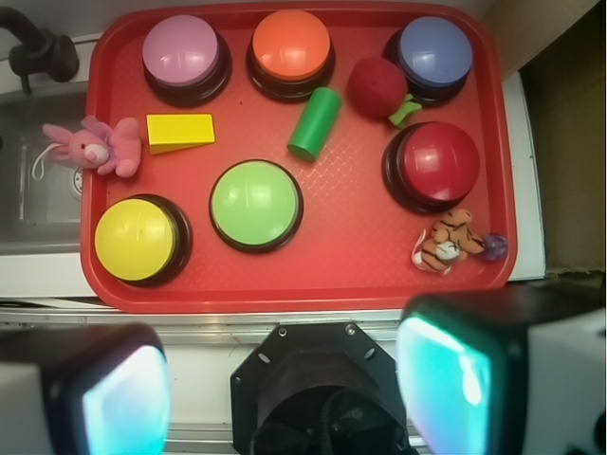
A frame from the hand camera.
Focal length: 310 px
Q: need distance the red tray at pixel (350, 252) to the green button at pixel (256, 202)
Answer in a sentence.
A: The real-world distance between the red tray and the green button is approximately 10.2 cm.
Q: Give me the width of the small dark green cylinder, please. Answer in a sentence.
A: Edge to edge, the small dark green cylinder spans 2.9 cm.
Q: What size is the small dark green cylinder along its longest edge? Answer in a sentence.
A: Lengthwise, the small dark green cylinder comes in at around 6.6 cm.
